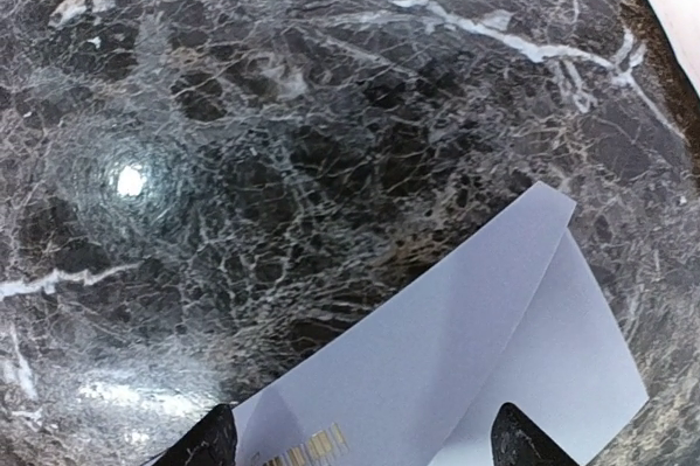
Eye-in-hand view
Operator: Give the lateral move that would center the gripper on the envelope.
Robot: Right 0.4 cm.
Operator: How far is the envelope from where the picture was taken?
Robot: 9.2 cm.
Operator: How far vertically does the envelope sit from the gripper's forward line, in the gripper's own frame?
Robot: Up 0.4 cm.
